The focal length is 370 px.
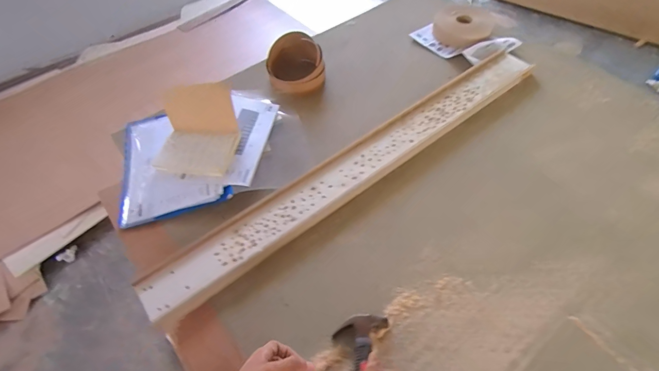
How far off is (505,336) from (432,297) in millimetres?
138

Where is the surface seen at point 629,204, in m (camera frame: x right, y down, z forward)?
(0.647, 0.040, 0.792)

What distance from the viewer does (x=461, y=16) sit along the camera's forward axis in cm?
116.5

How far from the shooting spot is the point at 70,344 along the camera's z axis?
4.672 feet

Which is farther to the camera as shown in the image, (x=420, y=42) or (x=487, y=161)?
(x=420, y=42)

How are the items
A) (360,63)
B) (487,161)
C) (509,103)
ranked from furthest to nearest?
(360,63)
(509,103)
(487,161)

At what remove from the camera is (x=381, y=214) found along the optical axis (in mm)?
816

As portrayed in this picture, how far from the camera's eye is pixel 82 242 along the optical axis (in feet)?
5.47

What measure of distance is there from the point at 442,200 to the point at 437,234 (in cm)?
8.7

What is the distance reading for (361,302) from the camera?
709mm

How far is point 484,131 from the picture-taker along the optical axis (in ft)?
3.05

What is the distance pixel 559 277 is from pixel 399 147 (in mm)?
432

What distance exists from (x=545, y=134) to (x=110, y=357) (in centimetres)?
164.1

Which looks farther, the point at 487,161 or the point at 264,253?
the point at 487,161

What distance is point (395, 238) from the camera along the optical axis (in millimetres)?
783

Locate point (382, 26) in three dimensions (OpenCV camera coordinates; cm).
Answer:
(17.1, -51.6, 119.7)

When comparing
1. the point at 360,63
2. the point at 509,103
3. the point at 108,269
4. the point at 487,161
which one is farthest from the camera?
the point at 108,269

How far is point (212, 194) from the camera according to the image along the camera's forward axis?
2.744 ft

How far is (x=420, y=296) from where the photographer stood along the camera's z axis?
27.59 inches

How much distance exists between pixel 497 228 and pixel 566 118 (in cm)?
40.8

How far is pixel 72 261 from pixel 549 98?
1.94m

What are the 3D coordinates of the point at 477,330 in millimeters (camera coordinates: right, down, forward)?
(266, 260, 658)

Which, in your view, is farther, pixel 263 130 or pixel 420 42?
pixel 420 42
